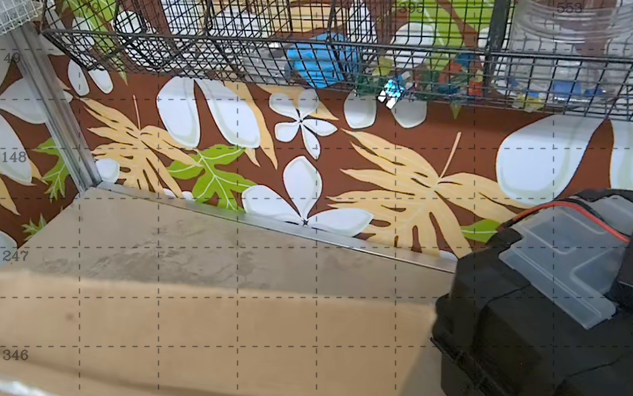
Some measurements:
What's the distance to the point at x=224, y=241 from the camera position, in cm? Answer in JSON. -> {"answer_cm": 69.7}
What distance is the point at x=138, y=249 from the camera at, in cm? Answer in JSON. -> {"answer_cm": 69.9}
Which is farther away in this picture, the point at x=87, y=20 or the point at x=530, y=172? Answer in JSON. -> {"answer": "point at x=87, y=20"}
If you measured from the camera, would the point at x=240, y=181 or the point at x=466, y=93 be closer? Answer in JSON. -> {"answer": "point at x=466, y=93"}
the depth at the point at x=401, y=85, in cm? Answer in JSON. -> {"answer_cm": 39.3}
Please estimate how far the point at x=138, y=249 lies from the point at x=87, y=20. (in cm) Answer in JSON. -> {"answer_cm": 32.7}
